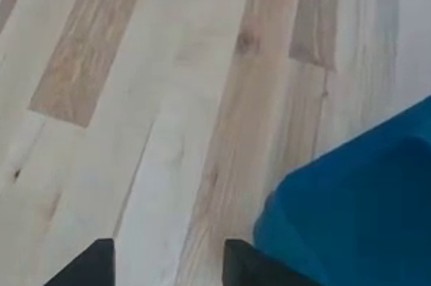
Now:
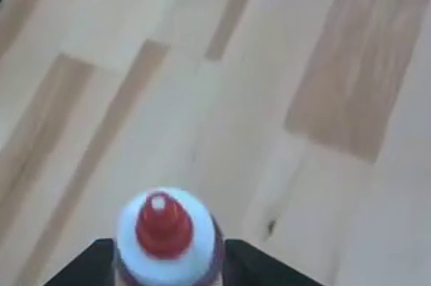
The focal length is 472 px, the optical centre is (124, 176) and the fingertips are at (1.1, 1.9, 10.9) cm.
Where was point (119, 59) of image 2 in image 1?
out of view
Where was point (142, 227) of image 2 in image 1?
out of view
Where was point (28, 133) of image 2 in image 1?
out of view
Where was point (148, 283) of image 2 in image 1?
out of view
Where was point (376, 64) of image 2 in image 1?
[92, 64]
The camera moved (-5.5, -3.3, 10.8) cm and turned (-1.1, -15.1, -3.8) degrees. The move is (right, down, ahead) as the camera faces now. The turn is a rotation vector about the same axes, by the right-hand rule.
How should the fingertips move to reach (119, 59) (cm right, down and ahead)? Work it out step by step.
Match in image 1: out of view, so can't triangulate
Depth by eye ≈ 26.5 cm
Right of the camera = (x − centre x) × depth ÷ focal length = (119 − 124) × 26.5 ÷ 472 = -0.3 cm
Down from the camera = (y − centre y) × depth ÷ focal length = (59 − 176) × 26.5 ÷ 472 = -6.6 cm
Offset = (right, down, depth) − fingertips = (-0.3, -6.6, 26.5) − (1.1, 1.9, 10.9) = (-1.4, -8.5, 15.6) cm
Would closing now pinch that exact spot? no
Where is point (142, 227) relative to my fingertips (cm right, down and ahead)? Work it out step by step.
Match in image 1: out of view, so can't triangulate
Depth by eye ≈ 12.0 cm
Right of the camera = (x − centre x) × depth ÷ focal length = (142 − 124) × 12.0 ÷ 472 = 0.5 cm
Down from the camera = (y − centre y) × depth ÷ focal length = (227 − 176) × 12.0 ÷ 472 = 1.3 cm
Offset = (right, down, depth) − fingertips = (0.5, 1.3, 12.0) − (1.1, 1.9, 10.9) = (-0.6, -0.6, 1.1) cm
Would closing now pinch that exact spot? maybe
